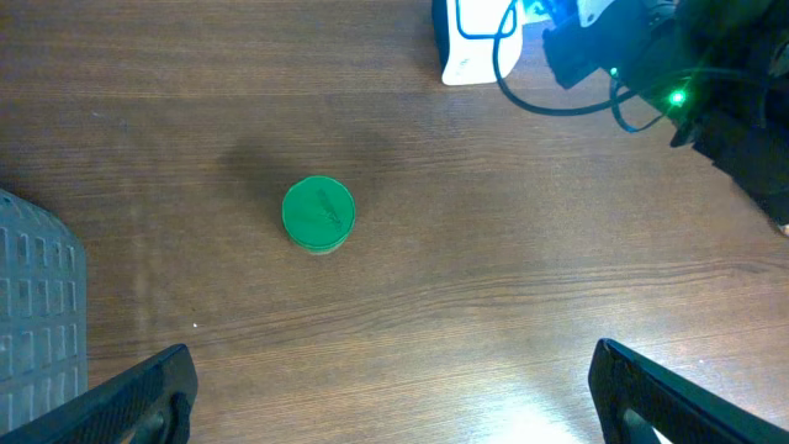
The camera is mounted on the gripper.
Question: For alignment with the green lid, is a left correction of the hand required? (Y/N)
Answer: Y.

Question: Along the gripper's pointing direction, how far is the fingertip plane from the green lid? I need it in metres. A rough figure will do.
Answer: 0.26 metres.

